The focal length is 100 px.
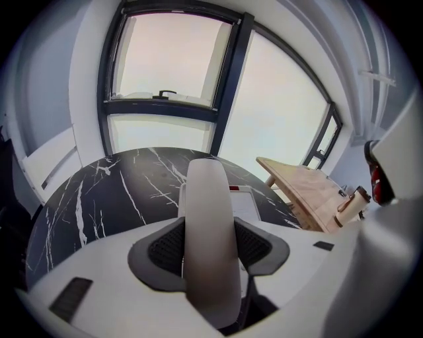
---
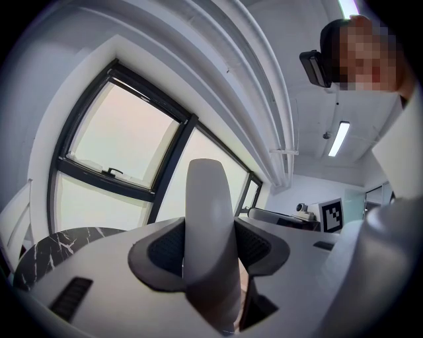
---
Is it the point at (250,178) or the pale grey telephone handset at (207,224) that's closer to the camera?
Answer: The pale grey telephone handset at (207,224).
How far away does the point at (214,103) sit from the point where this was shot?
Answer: ~77.6cm.
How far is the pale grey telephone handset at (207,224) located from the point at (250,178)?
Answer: ~218.8cm.
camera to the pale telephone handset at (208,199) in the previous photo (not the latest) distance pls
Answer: ~9.9cm.
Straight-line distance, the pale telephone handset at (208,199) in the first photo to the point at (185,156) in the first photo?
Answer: ~36.3cm.
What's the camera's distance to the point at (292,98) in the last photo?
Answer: ~126.4cm.
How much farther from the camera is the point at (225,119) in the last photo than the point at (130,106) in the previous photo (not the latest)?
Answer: 38.1cm.
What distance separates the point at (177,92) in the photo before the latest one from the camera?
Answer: ~59.8cm.
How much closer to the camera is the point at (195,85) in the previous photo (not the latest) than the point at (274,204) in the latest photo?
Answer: 235.9cm.
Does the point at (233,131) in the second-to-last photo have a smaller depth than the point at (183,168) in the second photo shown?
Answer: Yes.
